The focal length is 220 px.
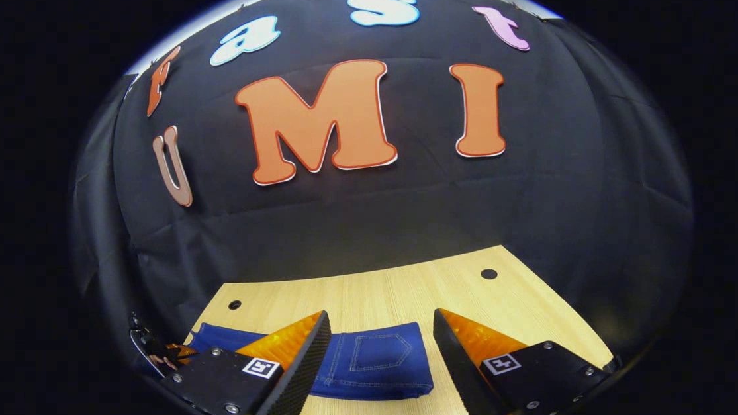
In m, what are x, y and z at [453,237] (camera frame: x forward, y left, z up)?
(0.647, -0.275, -0.107)

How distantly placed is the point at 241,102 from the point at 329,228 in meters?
0.469

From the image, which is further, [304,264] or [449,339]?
[304,264]

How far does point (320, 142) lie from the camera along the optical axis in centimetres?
47.5

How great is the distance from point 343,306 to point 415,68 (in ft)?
2.416

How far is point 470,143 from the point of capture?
0.497 metres

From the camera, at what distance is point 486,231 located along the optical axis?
653 mm

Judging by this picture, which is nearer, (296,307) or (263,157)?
(263,157)

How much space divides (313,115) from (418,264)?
608mm

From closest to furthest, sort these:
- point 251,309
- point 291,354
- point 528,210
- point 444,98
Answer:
point 291,354
point 444,98
point 251,309
point 528,210

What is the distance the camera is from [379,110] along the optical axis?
0.449 metres

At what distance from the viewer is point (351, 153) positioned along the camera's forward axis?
1.618 feet

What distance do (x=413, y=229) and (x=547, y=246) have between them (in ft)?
1.953

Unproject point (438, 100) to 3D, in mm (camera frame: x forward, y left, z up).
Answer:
(443, -167, 304)

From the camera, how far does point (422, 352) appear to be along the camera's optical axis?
1.074 ft

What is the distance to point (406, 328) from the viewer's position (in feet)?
1.336

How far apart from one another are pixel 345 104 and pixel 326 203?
0.945 feet

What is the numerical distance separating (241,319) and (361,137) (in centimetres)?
68.4

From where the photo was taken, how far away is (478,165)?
531mm

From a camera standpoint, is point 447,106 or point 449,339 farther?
point 447,106

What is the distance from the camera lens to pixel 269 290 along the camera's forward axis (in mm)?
637

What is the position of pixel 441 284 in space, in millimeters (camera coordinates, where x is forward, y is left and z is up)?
(568, -215, -259)

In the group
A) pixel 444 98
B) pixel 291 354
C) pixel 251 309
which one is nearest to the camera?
pixel 291 354
